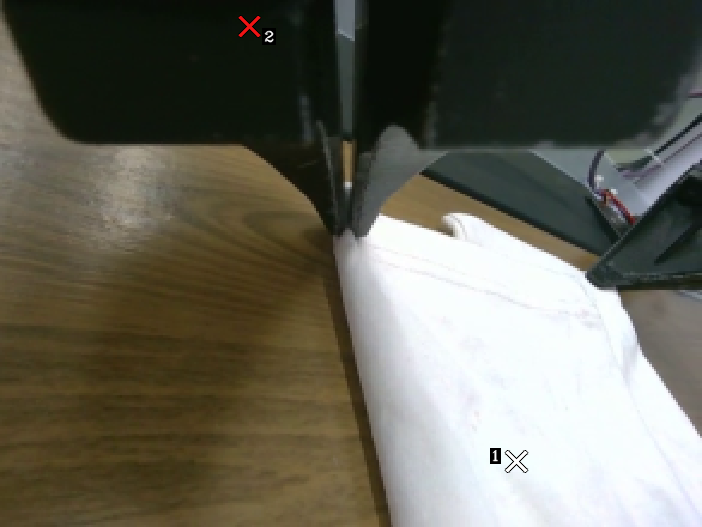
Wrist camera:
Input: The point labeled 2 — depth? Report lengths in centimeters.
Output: 2.8 cm.
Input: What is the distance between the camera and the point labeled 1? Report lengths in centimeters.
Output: 13.6 cm.
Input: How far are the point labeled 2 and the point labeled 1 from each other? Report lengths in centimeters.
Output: 15.0 cm.
